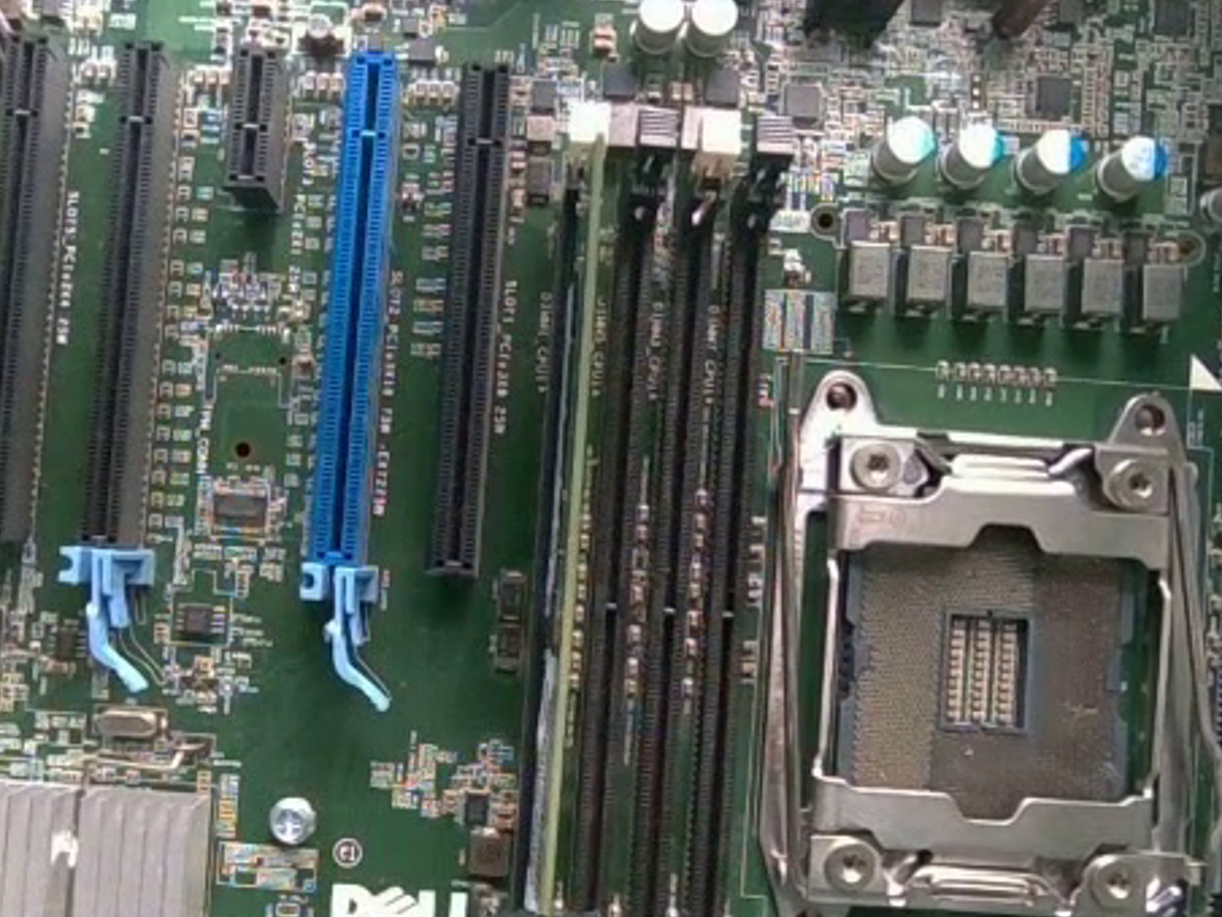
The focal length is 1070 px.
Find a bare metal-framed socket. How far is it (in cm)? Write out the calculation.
Pixel: (982, 650)
Edges: (978, 913), (1005, 437)
Size in the image = sqrt((1005 - 978)^2 + (913 - 437)^2) = 477 px
Actual size: about 8.4 cm
Depth = focal length * actual size / size in the image = 1070 * 8.4 / 477 = 18.8 cm
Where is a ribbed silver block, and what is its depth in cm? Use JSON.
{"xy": [68, 902], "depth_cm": 18.4}
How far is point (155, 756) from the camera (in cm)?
19.2
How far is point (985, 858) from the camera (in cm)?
18.5
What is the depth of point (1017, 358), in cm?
19.3
